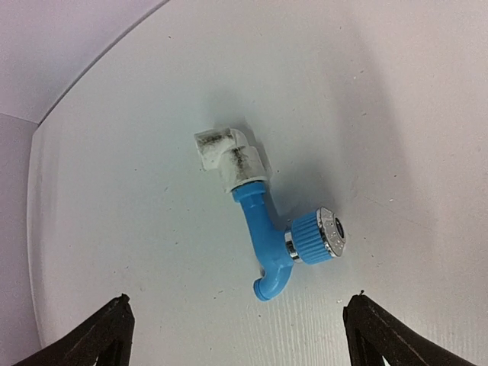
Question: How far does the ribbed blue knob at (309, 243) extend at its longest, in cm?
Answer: 3.4cm.

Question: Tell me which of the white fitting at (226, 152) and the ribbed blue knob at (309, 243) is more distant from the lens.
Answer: The white fitting.

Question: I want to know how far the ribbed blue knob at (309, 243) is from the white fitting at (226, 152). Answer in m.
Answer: 0.109m.

